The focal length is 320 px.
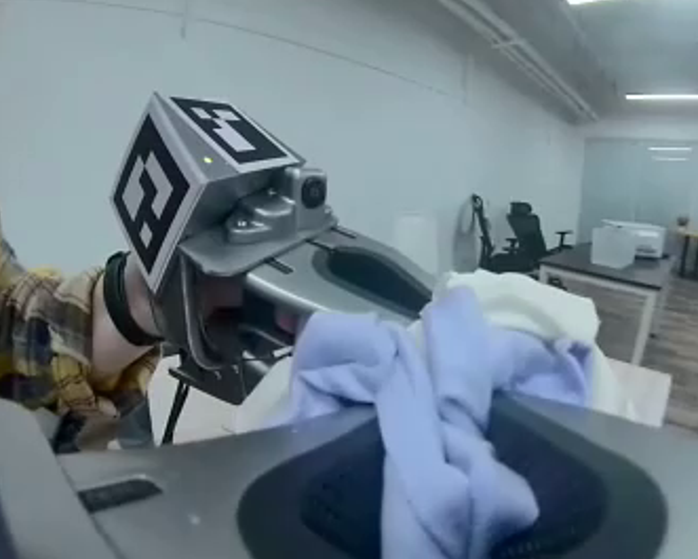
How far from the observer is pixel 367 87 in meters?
2.181

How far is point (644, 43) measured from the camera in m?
2.254

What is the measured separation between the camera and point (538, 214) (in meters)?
4.052

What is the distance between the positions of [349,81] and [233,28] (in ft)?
2.849

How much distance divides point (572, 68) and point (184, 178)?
5258mm

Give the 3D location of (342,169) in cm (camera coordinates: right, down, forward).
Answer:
(-7.2, -78.5, 227.8)

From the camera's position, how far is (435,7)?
223.8 cm

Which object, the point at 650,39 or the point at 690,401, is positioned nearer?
the point at 690,401

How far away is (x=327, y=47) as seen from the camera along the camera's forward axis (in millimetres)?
1933

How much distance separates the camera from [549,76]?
280.4 centimetres

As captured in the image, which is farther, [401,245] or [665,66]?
[665,66]

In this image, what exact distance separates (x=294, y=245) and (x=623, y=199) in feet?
19.593

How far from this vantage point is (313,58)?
1.911m

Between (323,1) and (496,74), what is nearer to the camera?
(323,1)

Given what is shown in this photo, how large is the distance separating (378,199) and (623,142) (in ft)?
15.484

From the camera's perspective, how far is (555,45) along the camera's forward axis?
9.118 ft

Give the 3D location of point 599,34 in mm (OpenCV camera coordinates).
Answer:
(3068, -3250, 2495)
